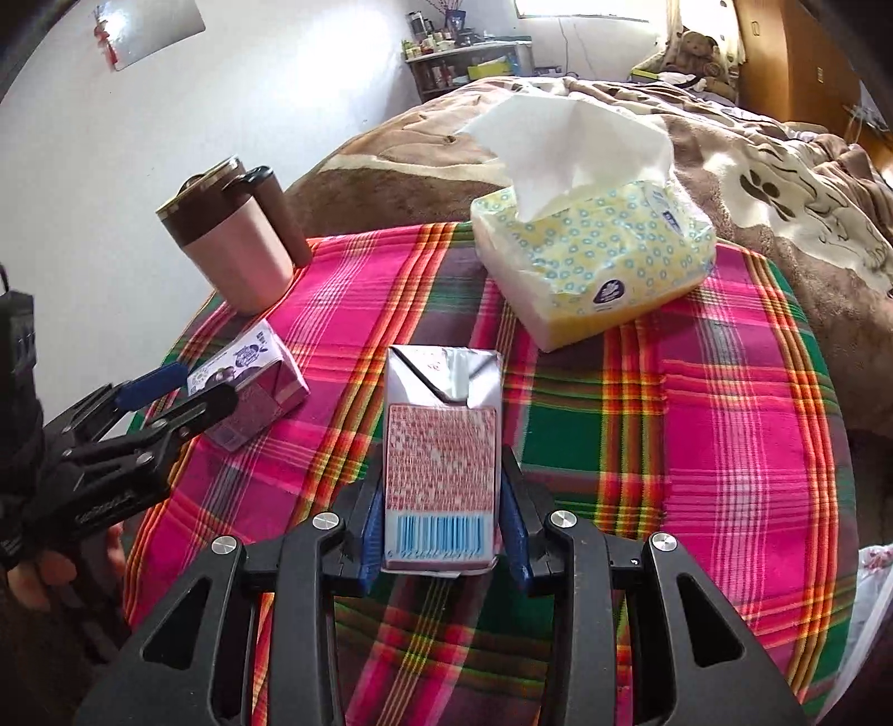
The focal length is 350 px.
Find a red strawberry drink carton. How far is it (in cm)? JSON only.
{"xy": [440, 457], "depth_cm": 9.5}
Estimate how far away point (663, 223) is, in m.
0.142
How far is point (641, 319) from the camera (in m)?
0.173
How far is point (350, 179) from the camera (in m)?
0.457
